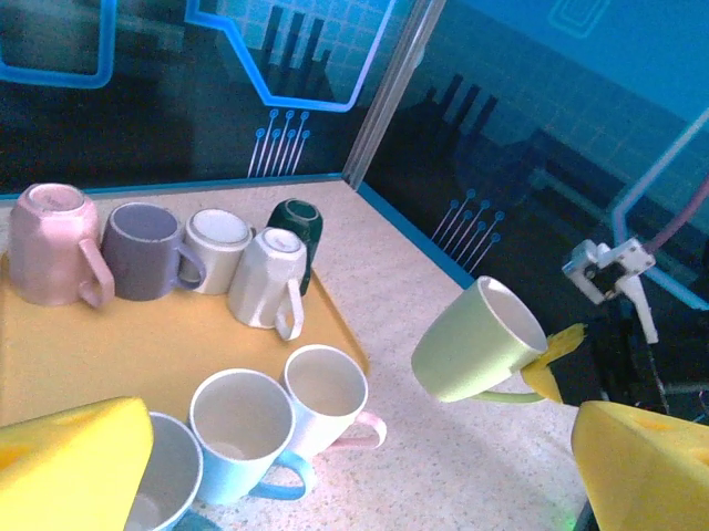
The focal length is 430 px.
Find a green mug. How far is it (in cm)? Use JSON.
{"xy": [476, 352], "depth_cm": 36.2}
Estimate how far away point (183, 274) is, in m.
0.525
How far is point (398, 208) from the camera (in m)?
0.983
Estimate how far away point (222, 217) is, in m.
0.551
